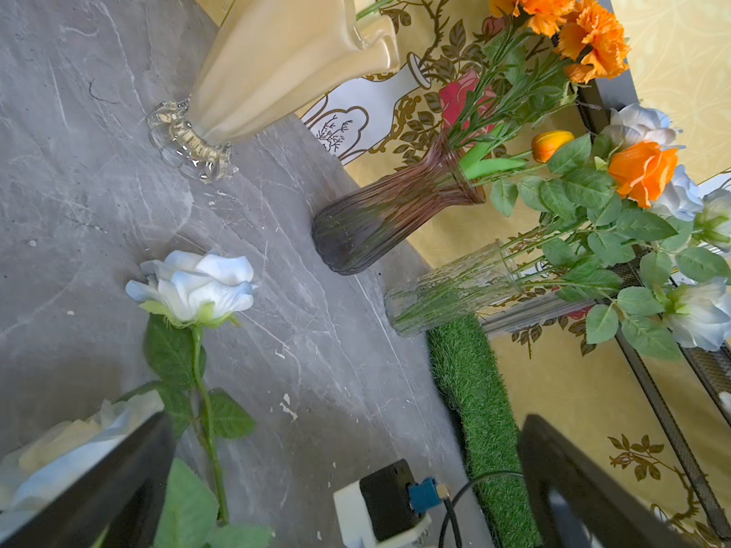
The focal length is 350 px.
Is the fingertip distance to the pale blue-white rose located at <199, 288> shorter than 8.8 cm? no
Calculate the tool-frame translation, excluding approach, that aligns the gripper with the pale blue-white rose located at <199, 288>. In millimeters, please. You'd move 108 mm to the left and 68 mm down.
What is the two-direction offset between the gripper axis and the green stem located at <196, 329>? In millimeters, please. To center the green stem located at <196, 329> on the tool axis, the gripper moves 119 mm to the left and 109 mm down.
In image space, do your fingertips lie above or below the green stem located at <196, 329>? The fingertips appear below the green stem located at <196, 329> in the camera image.
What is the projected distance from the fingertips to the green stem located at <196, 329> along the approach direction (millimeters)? Something like 163 mm.
